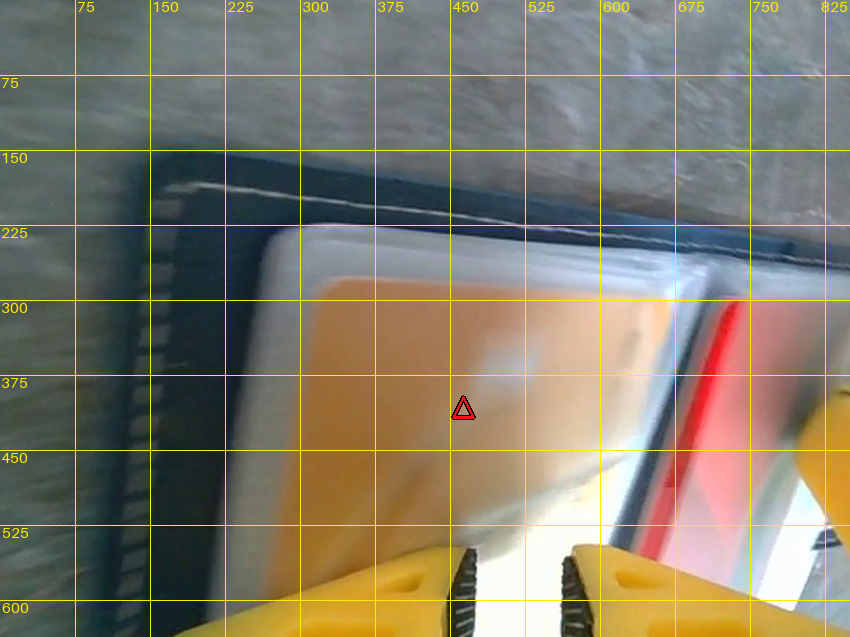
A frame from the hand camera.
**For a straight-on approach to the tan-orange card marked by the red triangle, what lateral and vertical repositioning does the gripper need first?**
Left by 0.7 centimetres; up by 2.3 centimetres.

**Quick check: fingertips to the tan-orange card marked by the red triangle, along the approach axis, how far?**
0.6 centimetres.

